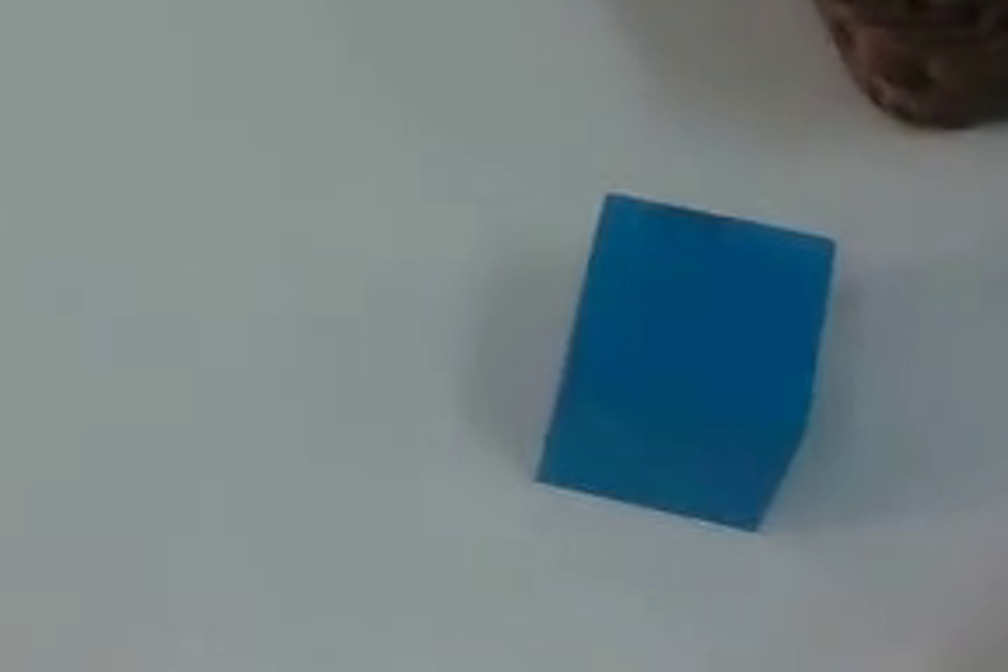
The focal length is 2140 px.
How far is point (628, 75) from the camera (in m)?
0.545
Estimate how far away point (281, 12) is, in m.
0.558
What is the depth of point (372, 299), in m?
0.509
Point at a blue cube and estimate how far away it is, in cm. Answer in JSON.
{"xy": [687, 358], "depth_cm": 44.2}
